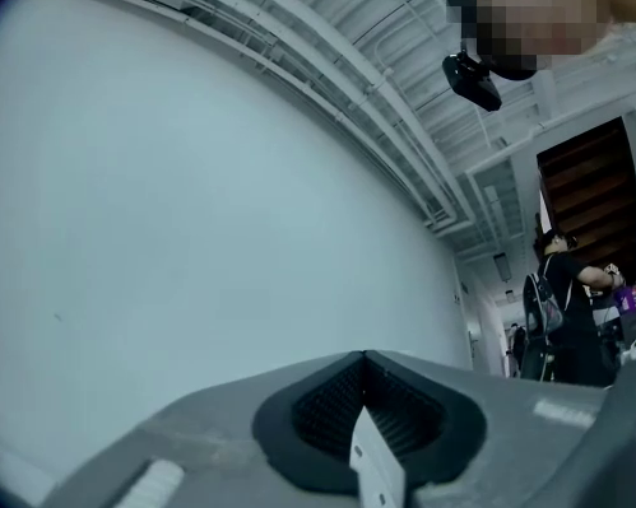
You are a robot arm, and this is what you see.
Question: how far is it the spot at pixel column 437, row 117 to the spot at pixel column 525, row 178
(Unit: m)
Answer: Roughly 1.122 meters

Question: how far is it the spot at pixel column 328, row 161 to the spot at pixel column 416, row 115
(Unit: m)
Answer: Roughly 0.938 meters

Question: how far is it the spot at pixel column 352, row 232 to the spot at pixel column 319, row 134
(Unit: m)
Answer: Roughly 0.732 meters

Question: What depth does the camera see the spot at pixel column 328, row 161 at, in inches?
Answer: Roughly 43.6 inches

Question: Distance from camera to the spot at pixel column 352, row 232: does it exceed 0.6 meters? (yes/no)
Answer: Yes

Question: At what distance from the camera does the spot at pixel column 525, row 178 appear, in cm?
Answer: Roughly 114.2 centimeters

